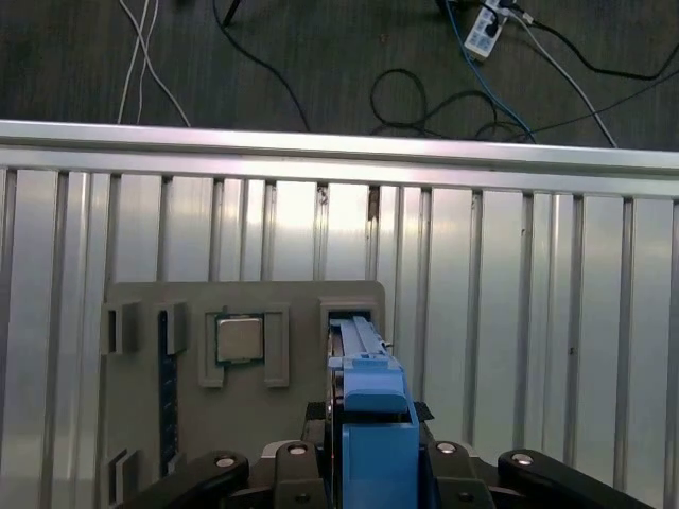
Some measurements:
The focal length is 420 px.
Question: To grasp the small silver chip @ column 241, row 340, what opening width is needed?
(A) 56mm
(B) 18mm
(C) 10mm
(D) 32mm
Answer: (D) 32mm

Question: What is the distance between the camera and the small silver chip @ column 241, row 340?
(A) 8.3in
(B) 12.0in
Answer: (B) 12.0in

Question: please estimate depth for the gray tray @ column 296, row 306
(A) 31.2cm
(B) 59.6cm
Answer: (A) 31.2cm

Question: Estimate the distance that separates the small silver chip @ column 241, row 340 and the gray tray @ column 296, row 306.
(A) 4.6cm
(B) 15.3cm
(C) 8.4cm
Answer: (A) 4.6cm

